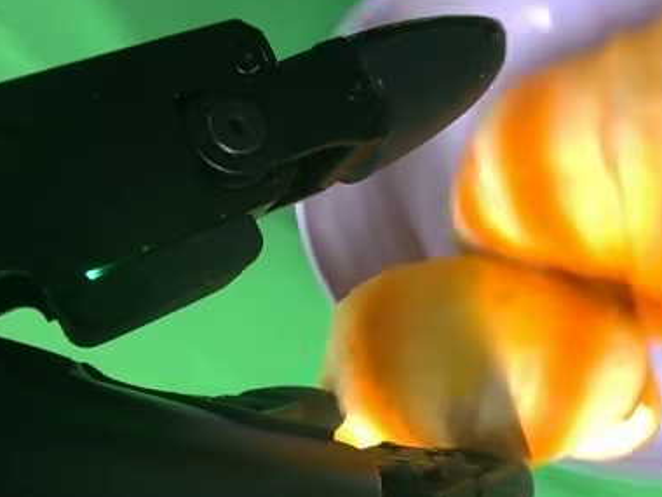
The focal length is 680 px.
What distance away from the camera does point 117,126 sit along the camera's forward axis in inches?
3.08

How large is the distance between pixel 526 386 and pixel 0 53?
224mm

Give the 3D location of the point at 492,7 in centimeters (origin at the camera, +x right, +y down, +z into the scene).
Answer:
(3.6, -5.3, 15.3)

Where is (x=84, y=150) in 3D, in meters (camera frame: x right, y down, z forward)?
(-0.026, -0.010, 0.076)

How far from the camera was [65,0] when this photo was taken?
0.23 metres

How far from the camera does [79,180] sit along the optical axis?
7.5 cm

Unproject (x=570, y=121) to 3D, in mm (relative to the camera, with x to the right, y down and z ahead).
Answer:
(52, -28, 146)

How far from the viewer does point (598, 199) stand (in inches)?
5.71

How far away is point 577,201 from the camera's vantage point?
0.484 ft

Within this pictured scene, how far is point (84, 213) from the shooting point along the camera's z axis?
0.07 m

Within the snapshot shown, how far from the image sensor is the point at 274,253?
0.27m

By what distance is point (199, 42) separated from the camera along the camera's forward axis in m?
0.09

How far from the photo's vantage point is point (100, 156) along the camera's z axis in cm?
7.7
